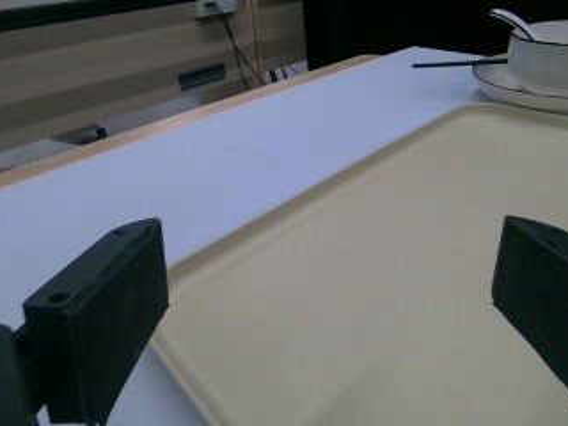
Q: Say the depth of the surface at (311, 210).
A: The surface at (311, 210) sits about 27.4 centimetres away.
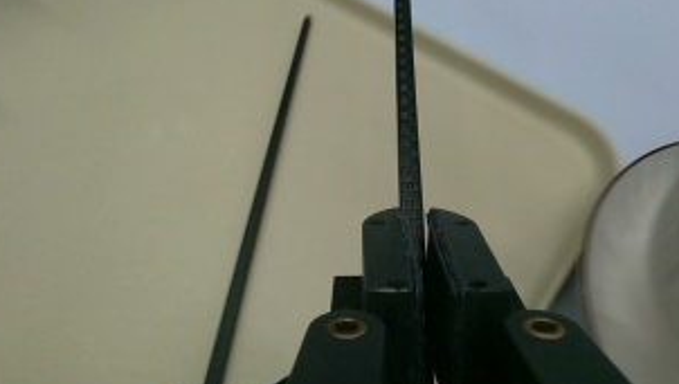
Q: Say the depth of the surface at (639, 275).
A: The surface at (639, 275) sits about 16.9 centimetres away.
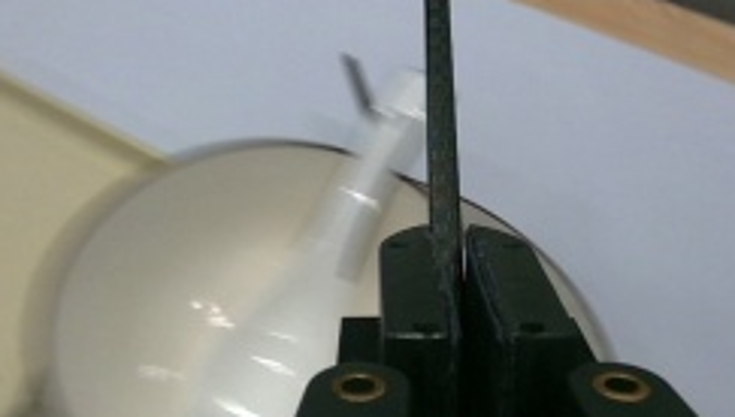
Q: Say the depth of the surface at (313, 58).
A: The surface at (313, 58) sits about 34.6 centimetres away.
